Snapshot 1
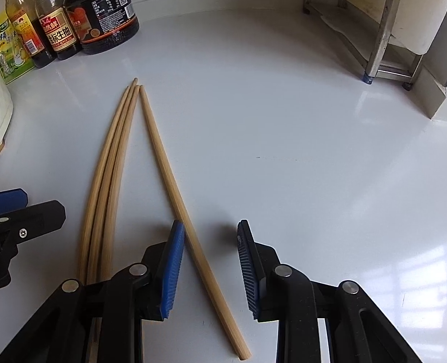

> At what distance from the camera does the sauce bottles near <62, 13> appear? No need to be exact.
Estimated at 205 millimeters.
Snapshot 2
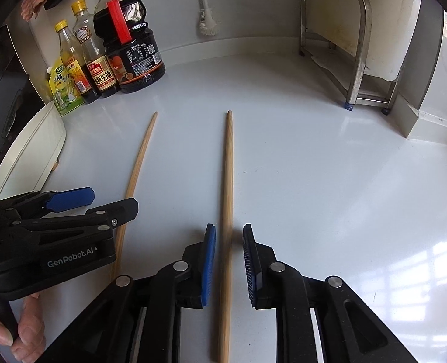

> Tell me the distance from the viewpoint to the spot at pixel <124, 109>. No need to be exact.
Roughly 270 millimeters from the viewpoint.
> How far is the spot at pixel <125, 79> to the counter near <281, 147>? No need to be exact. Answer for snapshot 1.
I get 182 millimeters.
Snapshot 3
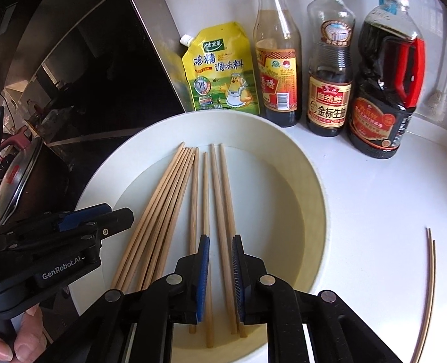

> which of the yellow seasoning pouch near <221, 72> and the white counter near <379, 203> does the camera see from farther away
The farther one is the yellow seasoning pouch.
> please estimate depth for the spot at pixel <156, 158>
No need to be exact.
Close to 292 millimeters.
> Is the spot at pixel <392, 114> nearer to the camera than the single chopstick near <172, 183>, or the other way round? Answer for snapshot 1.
The single chopstick near <172, 183>, by the look of it.
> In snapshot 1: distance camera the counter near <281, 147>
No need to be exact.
Estimated at 157 millimeters.
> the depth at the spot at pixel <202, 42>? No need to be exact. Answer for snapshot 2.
About 311 millimeters.
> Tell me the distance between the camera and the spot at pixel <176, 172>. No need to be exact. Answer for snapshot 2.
Close to 169 millimeters.
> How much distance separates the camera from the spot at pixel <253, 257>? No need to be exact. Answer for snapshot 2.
Around 83 millimeters.
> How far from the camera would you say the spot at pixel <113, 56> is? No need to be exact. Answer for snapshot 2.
235 millimeters or so.
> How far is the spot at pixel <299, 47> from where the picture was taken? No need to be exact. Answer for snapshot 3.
Its depth is about 202 millimeters.
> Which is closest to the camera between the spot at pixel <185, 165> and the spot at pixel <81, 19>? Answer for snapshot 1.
The spot at pixel <185, 165>, by the look of it.
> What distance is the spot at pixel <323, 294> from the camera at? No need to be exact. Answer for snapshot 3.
The camera is 63 millimeters from the spot at pixel <323, 294>.
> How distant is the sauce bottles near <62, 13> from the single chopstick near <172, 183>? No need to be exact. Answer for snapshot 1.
roughly 349 millimeters
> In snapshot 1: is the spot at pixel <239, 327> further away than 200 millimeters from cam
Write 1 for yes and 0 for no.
0
